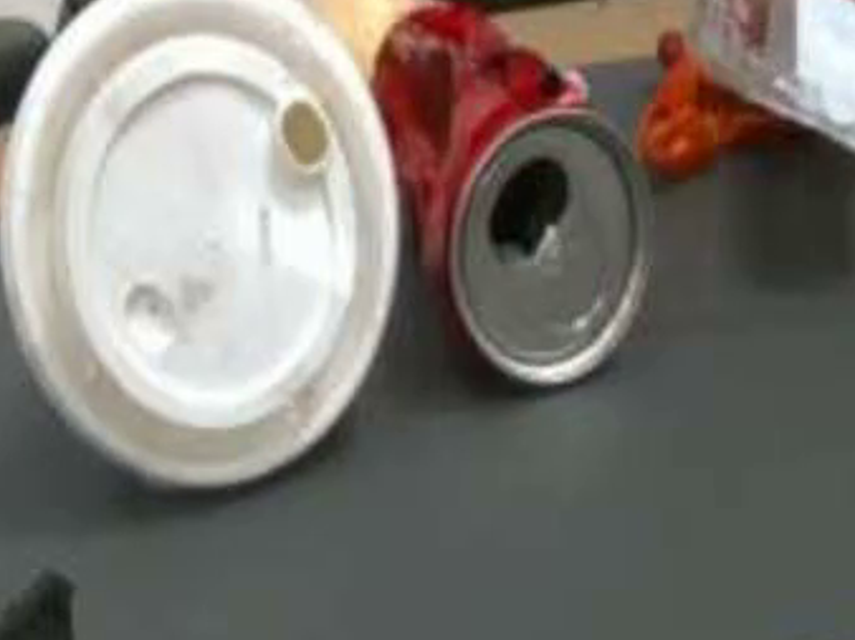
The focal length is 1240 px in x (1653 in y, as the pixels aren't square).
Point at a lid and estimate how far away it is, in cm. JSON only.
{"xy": [196, 211], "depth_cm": 26.9}
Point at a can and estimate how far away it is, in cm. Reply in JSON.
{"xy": [524, 190], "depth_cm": 30.4}
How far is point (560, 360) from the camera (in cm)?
31.2
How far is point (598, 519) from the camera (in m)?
0.263
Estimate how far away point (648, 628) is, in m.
0.229
